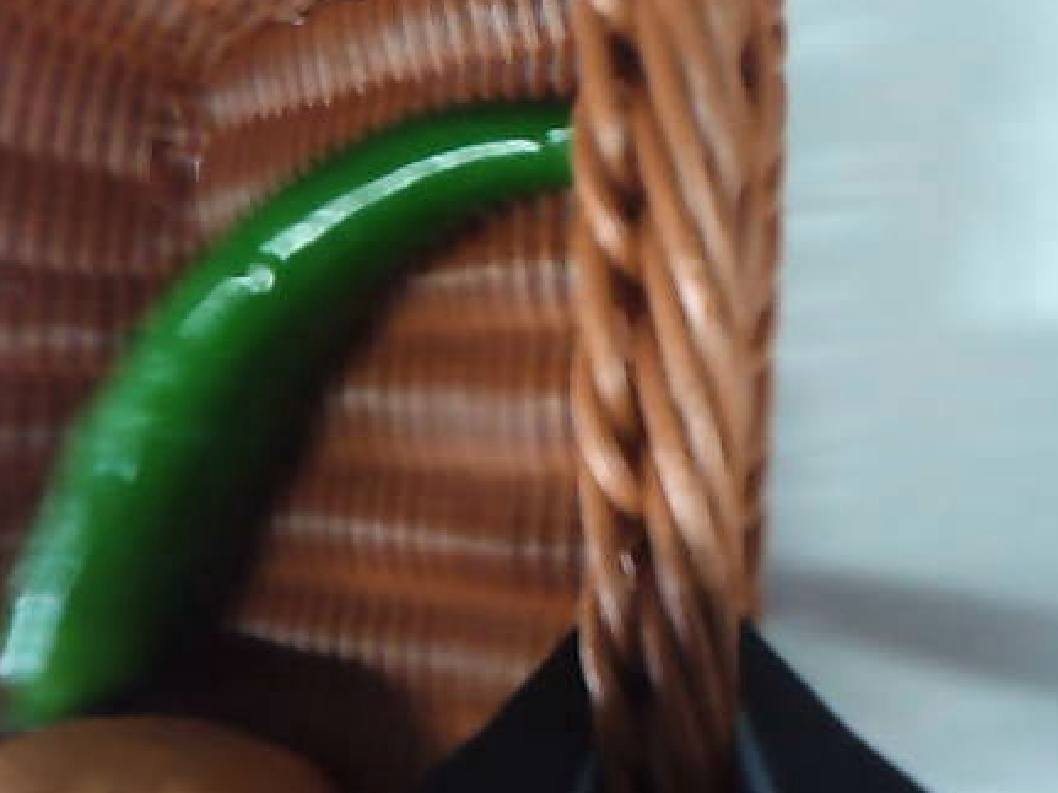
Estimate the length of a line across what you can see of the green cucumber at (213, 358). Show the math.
Real size ≈ 3.8 cm
Edge pixels: (152, 308), (308, 435)
Size in the image = sqrt((308 - 152)^2 + (435 - 308)^2) = 201 px
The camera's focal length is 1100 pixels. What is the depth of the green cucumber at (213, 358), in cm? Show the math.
Depth = focal length * real size / size in the image = 1100 * 3.8 / 201 = 20.8 cm
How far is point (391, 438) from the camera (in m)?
0.214
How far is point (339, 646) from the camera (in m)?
0.213
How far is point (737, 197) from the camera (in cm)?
10.4
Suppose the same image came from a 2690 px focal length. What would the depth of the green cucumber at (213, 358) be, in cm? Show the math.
Depth = focal length * real size / size in the image = 2690 * 3.8 / 201 = 50.9 cm
